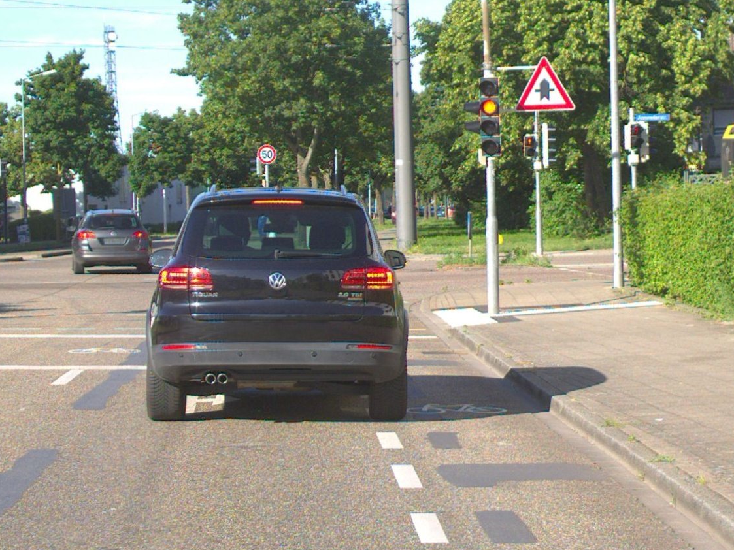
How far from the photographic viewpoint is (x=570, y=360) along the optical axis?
2088 cm

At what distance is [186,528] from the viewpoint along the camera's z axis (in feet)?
34.9

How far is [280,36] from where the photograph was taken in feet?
253

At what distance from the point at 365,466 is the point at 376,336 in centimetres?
214

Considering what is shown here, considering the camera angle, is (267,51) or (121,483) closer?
(121,483)

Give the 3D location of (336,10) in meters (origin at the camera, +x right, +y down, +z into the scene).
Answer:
(-1.08, -9.36, 79.53)

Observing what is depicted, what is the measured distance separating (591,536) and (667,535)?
36cm

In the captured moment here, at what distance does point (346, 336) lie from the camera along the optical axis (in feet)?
49.6

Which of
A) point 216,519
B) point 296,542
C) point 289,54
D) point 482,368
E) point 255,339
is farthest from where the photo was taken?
point 289,54

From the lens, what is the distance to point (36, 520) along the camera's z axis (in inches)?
433

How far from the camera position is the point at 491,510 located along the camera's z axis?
37.3 ft

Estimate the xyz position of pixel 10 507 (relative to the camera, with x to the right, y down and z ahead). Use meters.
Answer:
(-1.79, 1.16, 11.24)

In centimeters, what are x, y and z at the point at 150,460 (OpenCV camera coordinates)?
(-129, 111, 1344)

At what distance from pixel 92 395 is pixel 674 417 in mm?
5318

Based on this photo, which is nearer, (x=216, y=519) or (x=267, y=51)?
(x=216, y=519)

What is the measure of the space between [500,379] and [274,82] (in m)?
58.7

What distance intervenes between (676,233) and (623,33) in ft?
96.0

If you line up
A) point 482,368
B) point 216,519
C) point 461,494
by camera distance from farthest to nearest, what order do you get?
point 482,368
point 461,494
point 216,519

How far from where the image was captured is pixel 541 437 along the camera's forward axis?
1482cm

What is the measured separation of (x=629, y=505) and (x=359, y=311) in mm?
4104

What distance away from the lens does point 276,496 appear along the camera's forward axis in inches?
462

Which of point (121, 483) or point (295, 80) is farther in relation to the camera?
point (295, 80)

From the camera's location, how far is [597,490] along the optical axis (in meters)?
12.1
